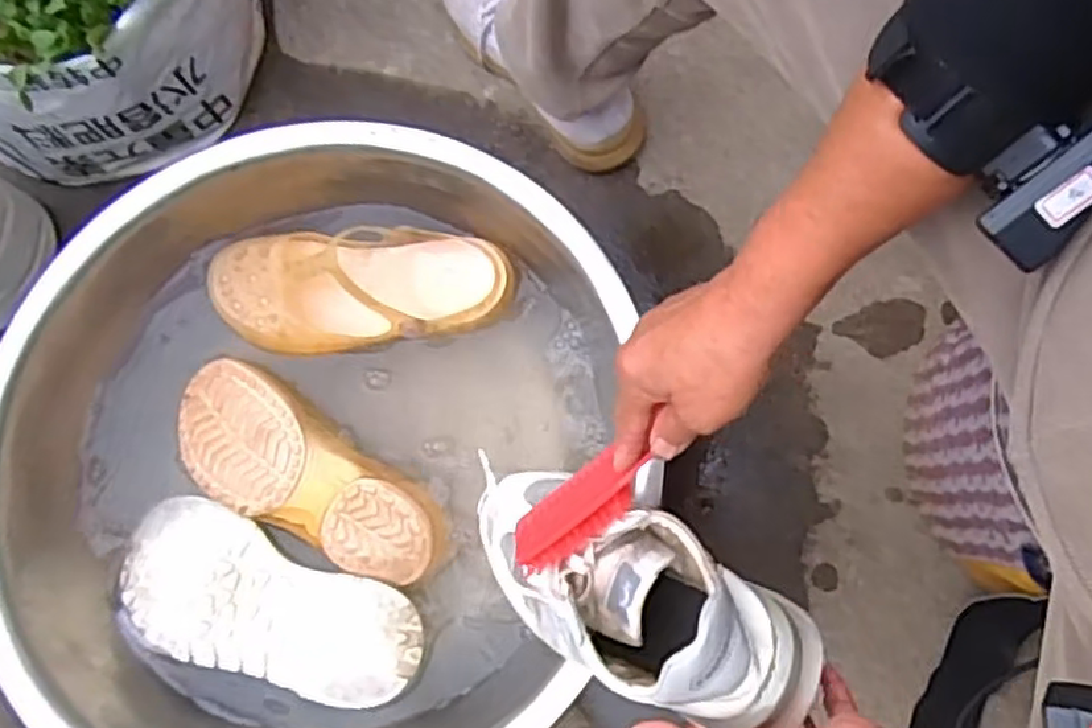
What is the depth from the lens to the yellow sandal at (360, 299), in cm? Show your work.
Edges: (207, 294), (514, 284)
True size across the view ≈ 23.3 cm
Size in the image = sqrt((514 - 207)^2 + (294 - 284)^2) = 307 px
Focal length ≈ 880 px
Depth = focal length * true size / size in the image = 880 * 23.3 / 307 = 66.8 cm
